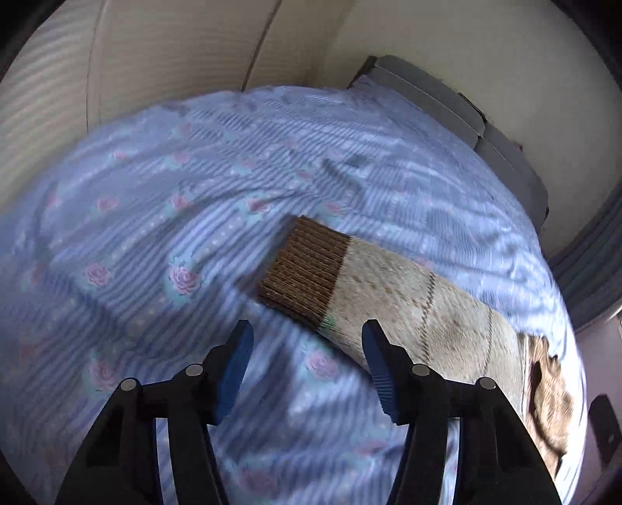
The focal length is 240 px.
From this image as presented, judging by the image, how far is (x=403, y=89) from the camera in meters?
1.164

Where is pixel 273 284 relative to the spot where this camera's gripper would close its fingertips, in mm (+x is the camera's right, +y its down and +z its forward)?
(-21, -22, 13)

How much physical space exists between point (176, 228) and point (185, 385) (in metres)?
0.112

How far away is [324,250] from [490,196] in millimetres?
874

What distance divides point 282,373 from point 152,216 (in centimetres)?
13.4

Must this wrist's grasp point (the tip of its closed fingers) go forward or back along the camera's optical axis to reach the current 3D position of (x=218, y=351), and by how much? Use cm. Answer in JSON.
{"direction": "back", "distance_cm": 4.6}

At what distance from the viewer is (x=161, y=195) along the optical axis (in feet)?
0.499

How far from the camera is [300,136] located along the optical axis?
0.275m

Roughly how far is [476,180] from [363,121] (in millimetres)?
623

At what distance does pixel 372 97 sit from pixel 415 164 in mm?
854

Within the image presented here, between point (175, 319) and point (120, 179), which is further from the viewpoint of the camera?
point (120, 179)

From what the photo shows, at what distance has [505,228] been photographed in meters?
0.485

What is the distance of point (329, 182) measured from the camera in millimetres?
231

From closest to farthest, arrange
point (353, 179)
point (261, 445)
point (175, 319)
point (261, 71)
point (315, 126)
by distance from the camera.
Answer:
1. point (261, 445)
2. point (175, 319)
3. point (353, 179)
4. point (315, 126)
5. point (261, 71)

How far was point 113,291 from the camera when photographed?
0.103 meters

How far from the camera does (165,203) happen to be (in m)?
0.150

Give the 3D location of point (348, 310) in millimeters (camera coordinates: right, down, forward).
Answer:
(25, 30, 146)

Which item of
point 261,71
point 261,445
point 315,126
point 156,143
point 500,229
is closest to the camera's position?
point 261,445

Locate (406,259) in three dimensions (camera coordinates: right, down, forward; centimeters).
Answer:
(8.4, -0.3, 19.2)

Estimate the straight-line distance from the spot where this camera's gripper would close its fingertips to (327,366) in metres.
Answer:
0.027

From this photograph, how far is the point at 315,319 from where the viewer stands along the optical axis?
136mm

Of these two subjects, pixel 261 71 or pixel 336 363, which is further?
pixel 261 71

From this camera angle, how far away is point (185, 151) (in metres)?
0.189

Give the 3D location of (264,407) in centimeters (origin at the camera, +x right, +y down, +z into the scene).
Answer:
(-2.1, 7.1, 10.0)

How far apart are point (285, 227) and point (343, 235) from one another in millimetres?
46

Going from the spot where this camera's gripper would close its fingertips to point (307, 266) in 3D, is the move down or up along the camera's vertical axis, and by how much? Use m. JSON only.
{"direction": "up", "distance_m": 0.032}
